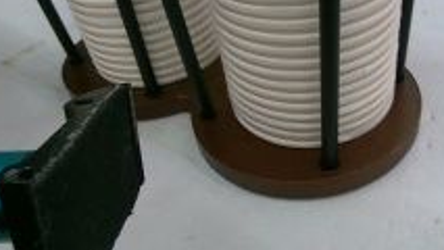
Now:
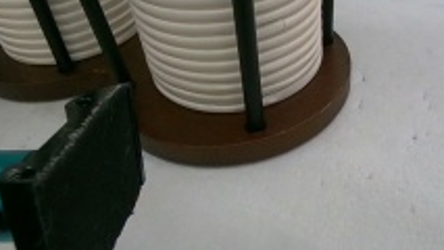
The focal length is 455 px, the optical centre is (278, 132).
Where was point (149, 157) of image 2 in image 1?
[228, 185]
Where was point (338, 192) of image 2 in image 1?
[406, 234]
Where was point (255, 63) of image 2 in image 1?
[334, 109]
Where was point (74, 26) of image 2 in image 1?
[163, 53]
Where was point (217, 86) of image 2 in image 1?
[296, 120]
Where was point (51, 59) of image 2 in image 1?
[140, 82]
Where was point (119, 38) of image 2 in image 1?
[203, 63]
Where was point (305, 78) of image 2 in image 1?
[378, 115]
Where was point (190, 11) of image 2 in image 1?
[278, 59]
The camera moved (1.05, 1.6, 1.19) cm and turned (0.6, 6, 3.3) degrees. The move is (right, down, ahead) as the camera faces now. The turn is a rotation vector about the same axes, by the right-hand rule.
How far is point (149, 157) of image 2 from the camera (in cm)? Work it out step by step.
In image 1: (228, 185)
Lens distortion: small
With the camera's turn undone = (228, 185) rotated by (-0.6, -6, -3.3) degrees = (182, 195)
Disparity in y = 195 - 157 = 38 px
Pixels from centre = 195 - 132 = 63 px
Depth = (focal length · move down - pixels from centre · move ahead) / disparity = (455 · 1.6 - 63 · 1.19) / 38 = (728 - 74.97) / 38 = 653.03 / 38 = 17.2 cm
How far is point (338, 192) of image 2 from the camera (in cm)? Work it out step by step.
In image 1: (406, 234)
Lens distortion: small
With the camera's turn undone = (406, 234) rotated by (-0.6, -6, -3.3) degrees = (362, 230)
Disparity in y = 230 - 192 = 38 px
Pixels from centre = 230 - 132 = 98 px
Depth = (focal length · move down - pixels from centre · move ahead) / disparity = (455 · 1.6 - 98 · 1.19) / 38 = (728 - 116.62) / 38 = 611.38 / 38 = 16.1 cm
